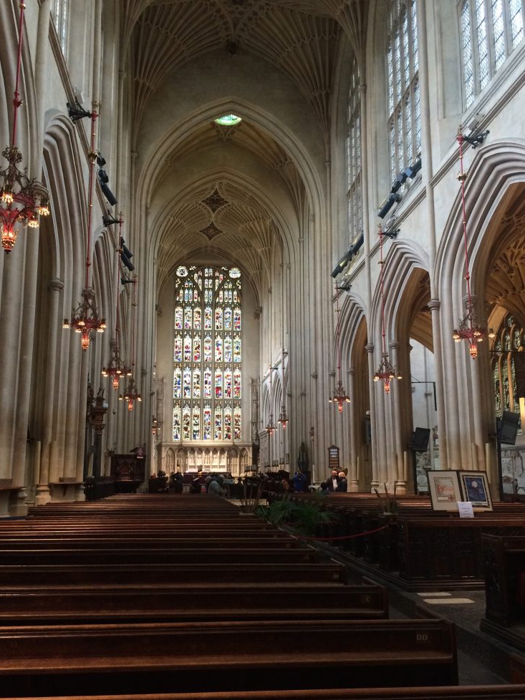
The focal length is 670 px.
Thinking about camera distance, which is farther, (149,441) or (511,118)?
(149,441)

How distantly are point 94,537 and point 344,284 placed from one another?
1876cm

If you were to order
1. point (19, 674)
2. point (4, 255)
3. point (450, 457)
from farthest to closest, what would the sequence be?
point (450, 457) > point (4, 255) > point (19, 674)

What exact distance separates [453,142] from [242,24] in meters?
14.3

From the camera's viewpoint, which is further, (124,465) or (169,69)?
(169,69)

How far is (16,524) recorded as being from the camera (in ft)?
21.4

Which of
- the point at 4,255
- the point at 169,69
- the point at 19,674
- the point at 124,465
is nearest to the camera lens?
the point at 19,674

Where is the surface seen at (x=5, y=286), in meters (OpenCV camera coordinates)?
(-3.68, -0.91, 9.50)

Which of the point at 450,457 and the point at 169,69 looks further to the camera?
the point at 169,69

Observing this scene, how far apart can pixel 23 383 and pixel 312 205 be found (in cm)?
1883

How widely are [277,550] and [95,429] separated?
13.6m

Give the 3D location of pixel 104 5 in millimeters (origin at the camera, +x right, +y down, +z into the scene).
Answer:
(-4530, -9912, 19156)

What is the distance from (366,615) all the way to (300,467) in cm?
2591

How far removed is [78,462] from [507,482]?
45.1 feet

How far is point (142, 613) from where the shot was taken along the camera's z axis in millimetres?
2869

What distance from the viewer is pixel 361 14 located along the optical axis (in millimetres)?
21257

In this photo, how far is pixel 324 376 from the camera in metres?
26.3

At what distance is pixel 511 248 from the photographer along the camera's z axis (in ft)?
63.4

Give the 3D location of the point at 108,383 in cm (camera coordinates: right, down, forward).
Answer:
(-469, 104, 2022)

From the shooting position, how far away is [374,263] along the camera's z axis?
20.2m

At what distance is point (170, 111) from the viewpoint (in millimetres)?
26540

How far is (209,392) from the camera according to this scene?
45.9 metres

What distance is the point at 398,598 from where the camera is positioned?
654 cm
